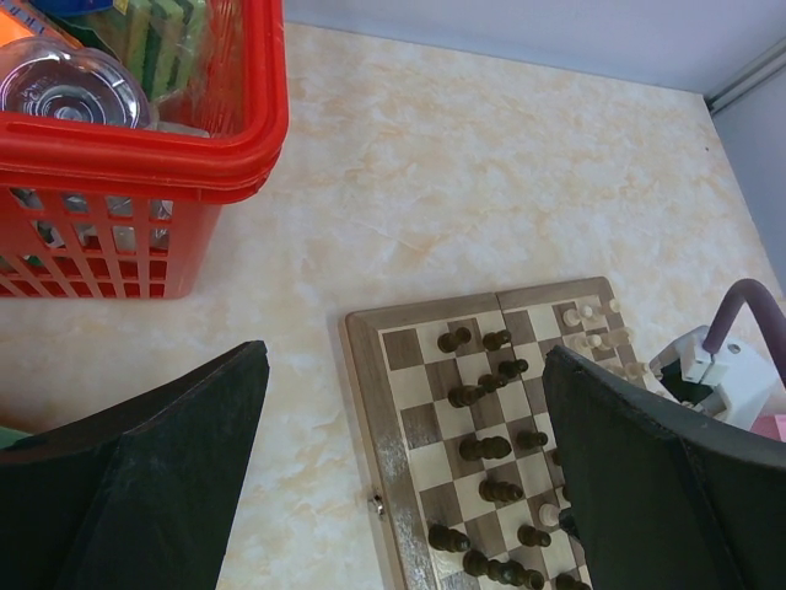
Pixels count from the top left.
Give the lateral move that would center the gripper on the dark pawn near (448, 343). No need to be exact. Spell it out. Answer: Right: thirty-eight millimetres
How far should I advance the hand so its fingertips are level with the board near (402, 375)? No need to be exact. Spell it out. Answer: One hundred sixteen millimetres
